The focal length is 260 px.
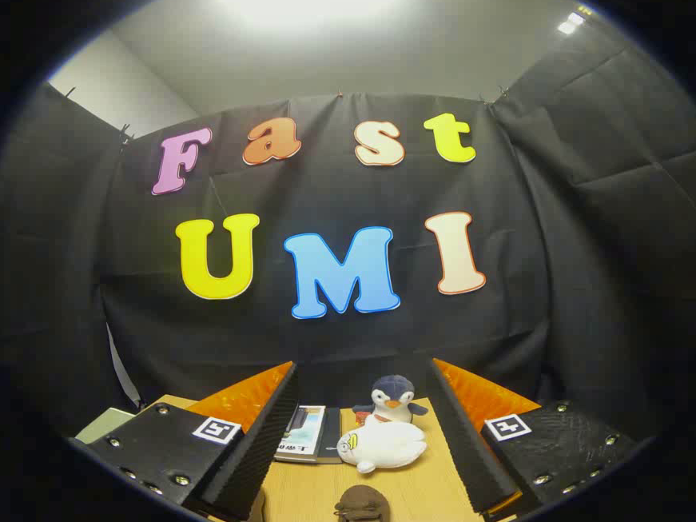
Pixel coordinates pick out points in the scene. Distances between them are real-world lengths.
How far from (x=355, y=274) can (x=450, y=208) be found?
0.421 m

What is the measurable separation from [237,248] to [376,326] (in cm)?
55.4

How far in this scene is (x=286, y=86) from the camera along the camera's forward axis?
2136 millimetres

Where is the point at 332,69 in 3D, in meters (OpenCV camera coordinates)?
(-0.187, -2.111, 1.864)

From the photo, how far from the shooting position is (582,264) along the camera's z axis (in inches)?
22.50

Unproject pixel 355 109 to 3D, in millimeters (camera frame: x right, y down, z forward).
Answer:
(23, -738, 946)

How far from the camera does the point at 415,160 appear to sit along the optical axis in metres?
0.887

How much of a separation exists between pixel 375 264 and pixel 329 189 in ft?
1.122

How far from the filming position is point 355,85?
2.018 metres

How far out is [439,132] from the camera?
902 mm

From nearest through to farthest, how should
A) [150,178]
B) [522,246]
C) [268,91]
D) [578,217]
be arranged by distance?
1. [578,217]
2. [522,246]
3. [150,178]
4. [268,91]

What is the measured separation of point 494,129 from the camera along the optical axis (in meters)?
0.878

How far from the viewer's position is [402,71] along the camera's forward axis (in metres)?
1.752

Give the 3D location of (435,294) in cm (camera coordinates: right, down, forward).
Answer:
(28.1, 12.5, 81.0)

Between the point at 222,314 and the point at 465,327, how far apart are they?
819mm

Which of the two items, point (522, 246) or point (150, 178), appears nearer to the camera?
point (522, 246)

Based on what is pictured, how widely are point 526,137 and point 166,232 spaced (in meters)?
1.496

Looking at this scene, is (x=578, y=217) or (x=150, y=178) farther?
(x=150, y=178)

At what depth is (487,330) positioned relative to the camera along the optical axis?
2.502 ft

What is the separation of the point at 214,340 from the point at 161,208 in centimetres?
66.1

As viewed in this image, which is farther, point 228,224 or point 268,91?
point 268,91

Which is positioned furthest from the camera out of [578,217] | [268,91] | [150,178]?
[268,91]

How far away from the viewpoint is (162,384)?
2.477ft
